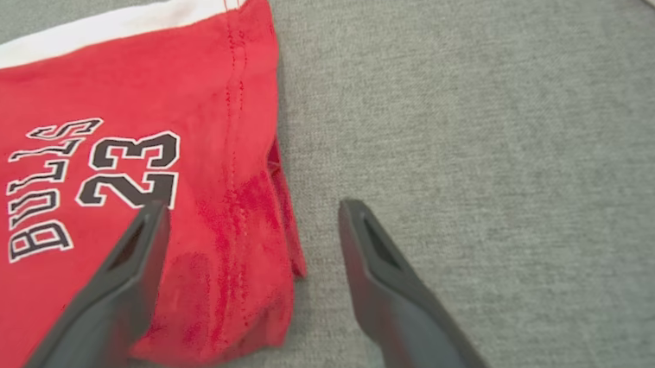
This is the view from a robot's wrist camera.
The depth of the surface at x=214, y=270 is 4.4 inches.
Of the two, the surface at x=297, y=256 and the surface at x=357, y=230, the one nearest the camera is the surface at x=357, y=230.
From where the picture was taken, the surface at x=210, y=235 is about 4.6 inches away.
In camera coordinates, the surface at x=421, y=269 has a depth of 4.8 inches.
In this image, the depth of the surface at x=429, y=55 is roughly 6.4 inches.
From where the picture was taken, the surface at x=200, y=44 is about 6.4 inches away.
